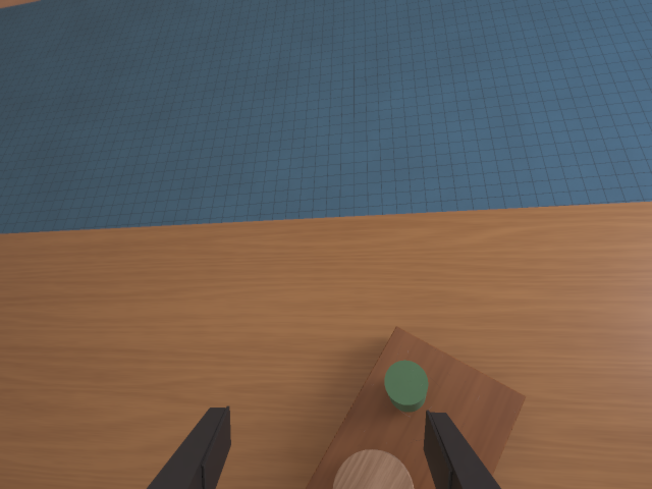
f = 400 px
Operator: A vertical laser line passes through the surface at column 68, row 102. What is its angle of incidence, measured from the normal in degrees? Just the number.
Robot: 0
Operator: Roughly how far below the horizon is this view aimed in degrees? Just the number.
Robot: 61
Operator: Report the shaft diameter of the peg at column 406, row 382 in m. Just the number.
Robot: 0.02
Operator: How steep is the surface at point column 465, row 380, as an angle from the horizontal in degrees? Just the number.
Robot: 0
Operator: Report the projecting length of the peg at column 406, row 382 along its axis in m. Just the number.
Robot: 0.03
